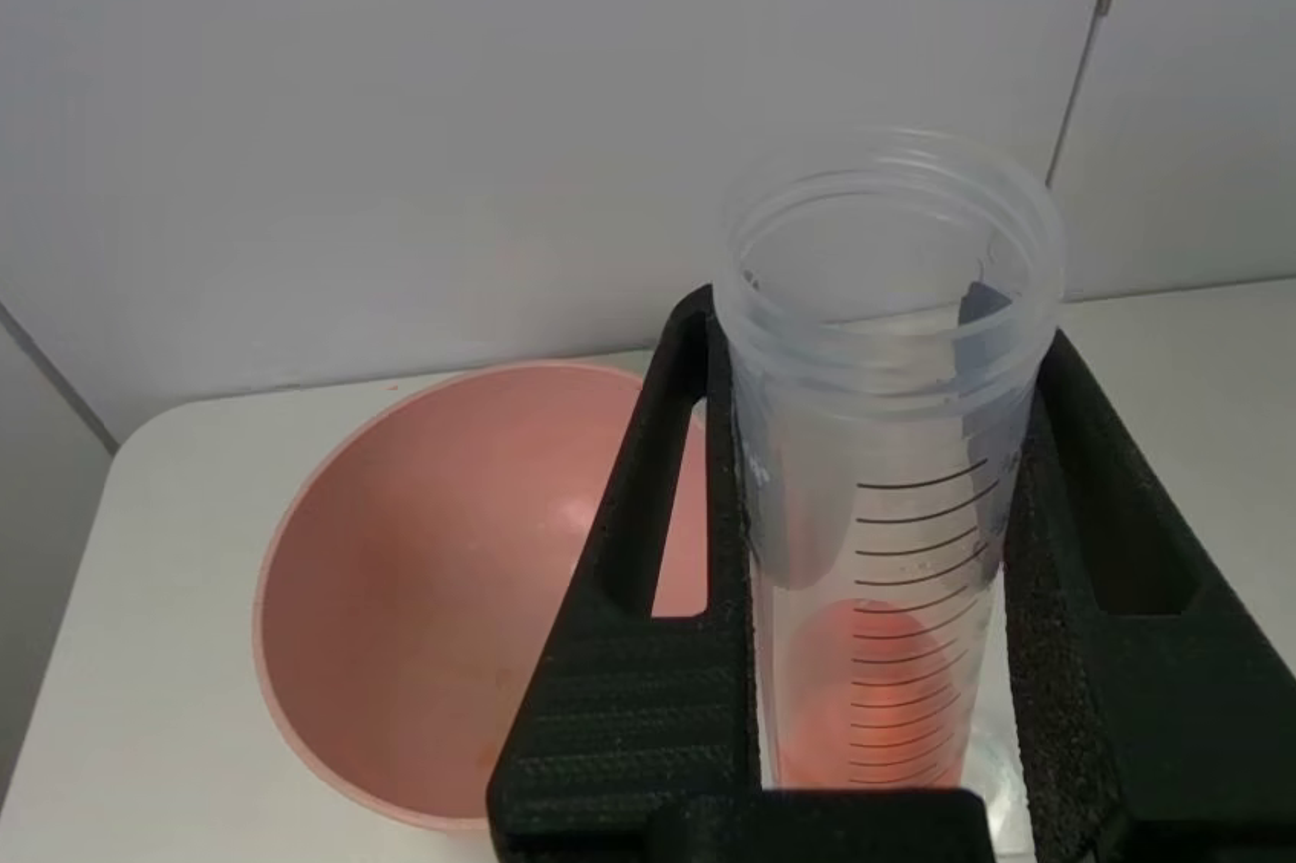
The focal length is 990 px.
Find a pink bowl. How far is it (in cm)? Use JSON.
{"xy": [439, 519], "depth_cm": 34.6}
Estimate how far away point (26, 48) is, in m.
0.287
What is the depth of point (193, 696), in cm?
34.1
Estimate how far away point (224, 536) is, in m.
0.379
